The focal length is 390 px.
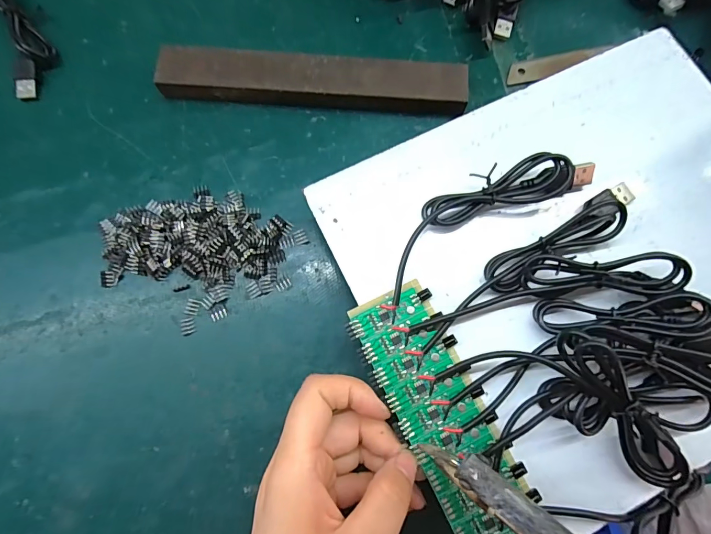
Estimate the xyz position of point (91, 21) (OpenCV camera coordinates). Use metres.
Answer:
(-0.195, -0.181, 0.288)

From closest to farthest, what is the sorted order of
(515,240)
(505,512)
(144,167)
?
(505,512)
(515,240)
(144,167)

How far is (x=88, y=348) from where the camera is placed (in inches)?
9.21

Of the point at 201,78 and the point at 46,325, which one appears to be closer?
the point at 46,325

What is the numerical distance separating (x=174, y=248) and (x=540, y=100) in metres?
0.243

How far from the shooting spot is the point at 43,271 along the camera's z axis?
9.58 inches

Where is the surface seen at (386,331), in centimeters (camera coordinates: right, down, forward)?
(1.6, 3.4, 20.2)

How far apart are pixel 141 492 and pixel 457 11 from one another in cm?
37.9

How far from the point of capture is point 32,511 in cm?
21.1

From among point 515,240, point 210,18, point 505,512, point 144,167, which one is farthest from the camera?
point 210,18

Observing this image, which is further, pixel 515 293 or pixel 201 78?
pixel 201 78

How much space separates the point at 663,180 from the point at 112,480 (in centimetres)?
35.7

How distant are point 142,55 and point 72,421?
9.82 inches

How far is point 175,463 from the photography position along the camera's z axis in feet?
0.719

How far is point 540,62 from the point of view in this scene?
28.1 cm

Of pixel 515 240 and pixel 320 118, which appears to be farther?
pixel 320 118

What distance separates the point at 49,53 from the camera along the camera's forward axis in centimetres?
27.8

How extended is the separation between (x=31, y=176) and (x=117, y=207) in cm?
6.3

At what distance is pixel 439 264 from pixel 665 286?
0.363 ft

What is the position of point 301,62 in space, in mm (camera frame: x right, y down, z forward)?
(-36, -139, 263)

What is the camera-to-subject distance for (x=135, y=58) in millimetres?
283

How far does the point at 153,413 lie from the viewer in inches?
8.90

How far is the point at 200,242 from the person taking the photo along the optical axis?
0.785 ft
